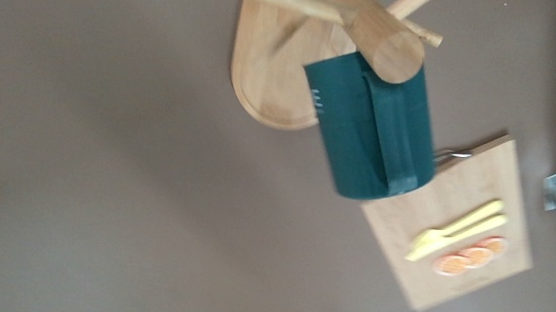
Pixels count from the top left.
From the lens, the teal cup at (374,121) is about 8.0 inches away.
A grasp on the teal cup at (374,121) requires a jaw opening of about 2.3 inches.
